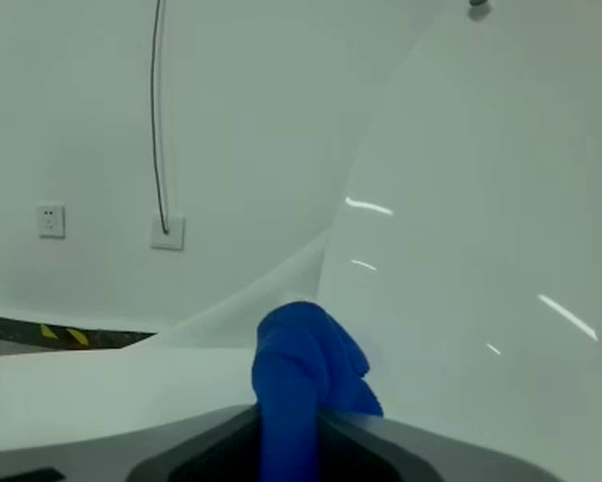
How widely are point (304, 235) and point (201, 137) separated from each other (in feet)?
1.27

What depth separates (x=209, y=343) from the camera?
0.532 feet

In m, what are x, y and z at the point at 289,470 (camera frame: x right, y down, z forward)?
(-0.003, 0.089, 0.067)

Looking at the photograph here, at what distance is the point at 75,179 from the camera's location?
18.83 inches

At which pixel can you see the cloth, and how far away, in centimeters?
(306,355), 9.8 centimeters

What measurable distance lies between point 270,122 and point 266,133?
3.0 centimetres

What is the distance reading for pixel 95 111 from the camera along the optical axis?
0.46 m

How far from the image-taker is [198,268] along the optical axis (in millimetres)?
637

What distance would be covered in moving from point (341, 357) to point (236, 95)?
654 mm

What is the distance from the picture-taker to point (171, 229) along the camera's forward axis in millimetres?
590

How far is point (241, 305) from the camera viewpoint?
181mm

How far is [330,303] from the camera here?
16.0 cm

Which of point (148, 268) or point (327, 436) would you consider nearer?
point (327, 436)

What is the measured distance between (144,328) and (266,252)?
44.6 cm

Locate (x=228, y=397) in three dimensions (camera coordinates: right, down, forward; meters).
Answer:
(-0.041, 0.088, 0.114)

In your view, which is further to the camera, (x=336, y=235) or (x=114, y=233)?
(x=114, y=233)

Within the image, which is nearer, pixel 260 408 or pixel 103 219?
pixel 260 408

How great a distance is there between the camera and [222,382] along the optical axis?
123 mm
